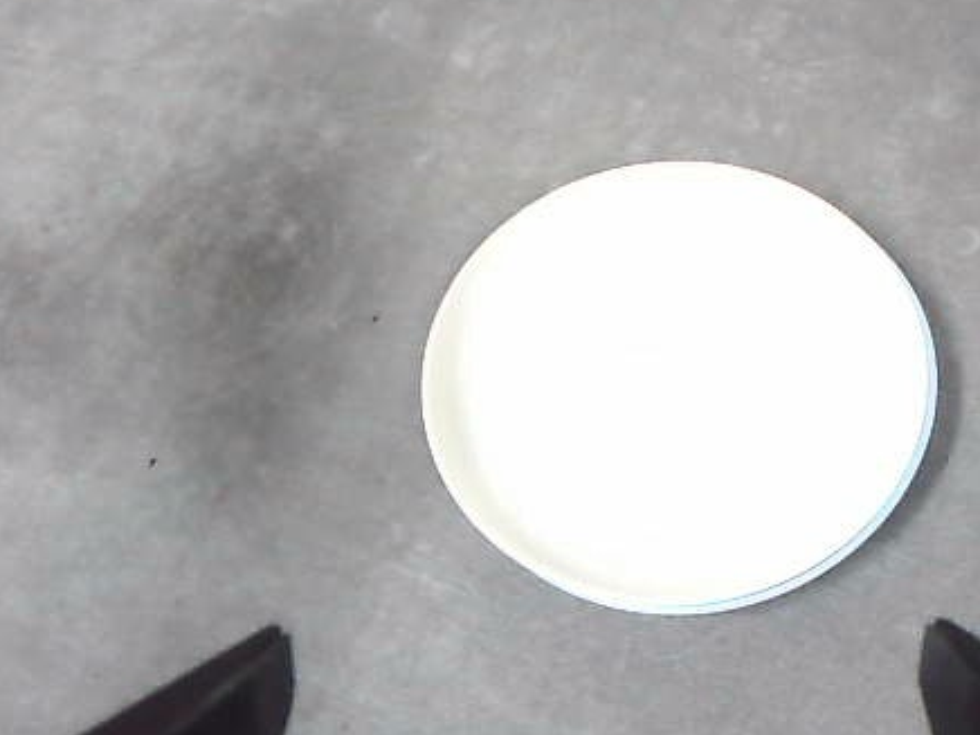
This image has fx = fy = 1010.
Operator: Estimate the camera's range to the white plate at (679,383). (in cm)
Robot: About 43.7 cm.
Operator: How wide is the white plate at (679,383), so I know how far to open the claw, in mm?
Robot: About 201 mm, judging by the image.
